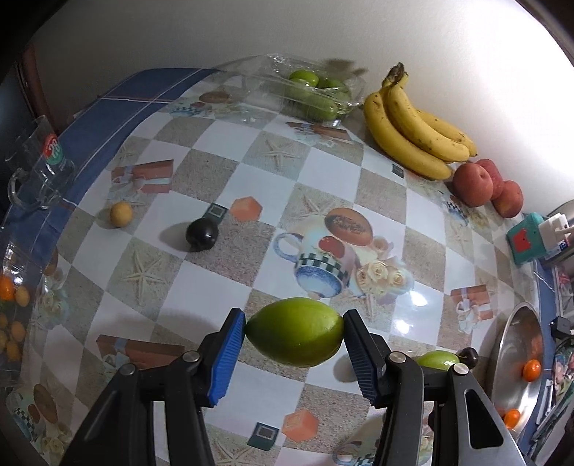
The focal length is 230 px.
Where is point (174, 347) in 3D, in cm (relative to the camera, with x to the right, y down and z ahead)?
(-9.2, 9.0, 14.8)

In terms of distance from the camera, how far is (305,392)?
0.146 meters

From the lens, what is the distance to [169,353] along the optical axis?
0.475ft

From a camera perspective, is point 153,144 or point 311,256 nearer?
point 311,256

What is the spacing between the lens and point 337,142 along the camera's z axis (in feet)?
0.929

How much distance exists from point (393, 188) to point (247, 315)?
0.733 ft

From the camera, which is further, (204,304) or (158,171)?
(158,171)

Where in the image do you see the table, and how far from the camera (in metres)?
(199,289), 0.175 metres

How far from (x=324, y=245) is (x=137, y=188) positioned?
0.213 m

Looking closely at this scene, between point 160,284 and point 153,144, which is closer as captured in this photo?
point 160,284

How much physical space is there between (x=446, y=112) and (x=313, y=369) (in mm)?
450

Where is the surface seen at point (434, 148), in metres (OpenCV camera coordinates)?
(0.206, -0.124, 0.254)

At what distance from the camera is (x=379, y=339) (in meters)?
0.086

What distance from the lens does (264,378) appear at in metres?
0.149

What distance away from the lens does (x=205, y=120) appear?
0.270 m

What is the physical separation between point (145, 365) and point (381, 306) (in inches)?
8.56

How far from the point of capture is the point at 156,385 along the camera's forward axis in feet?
0.191

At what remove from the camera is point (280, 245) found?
0.667 feet
